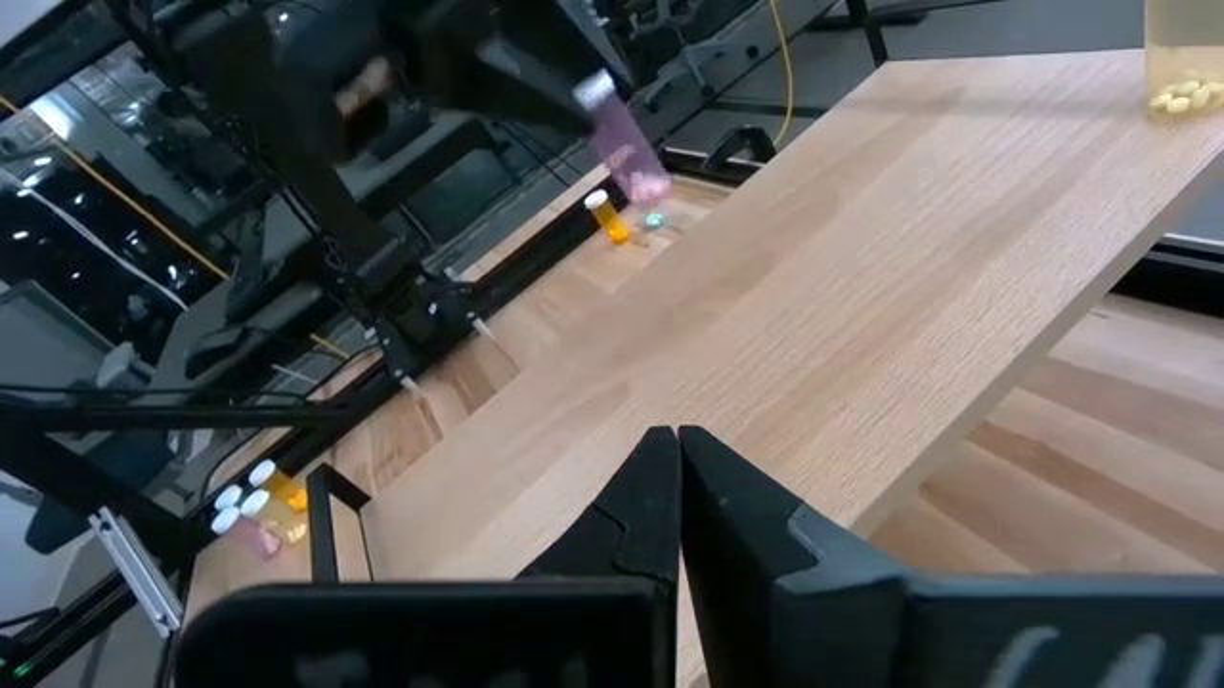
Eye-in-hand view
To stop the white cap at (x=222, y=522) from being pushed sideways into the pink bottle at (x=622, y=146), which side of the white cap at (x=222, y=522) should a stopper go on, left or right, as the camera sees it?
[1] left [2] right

[2]

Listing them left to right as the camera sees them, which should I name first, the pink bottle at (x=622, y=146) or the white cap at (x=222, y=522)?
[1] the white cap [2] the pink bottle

[1]

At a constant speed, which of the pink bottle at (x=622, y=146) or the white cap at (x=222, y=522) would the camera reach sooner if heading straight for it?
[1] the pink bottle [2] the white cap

[1]

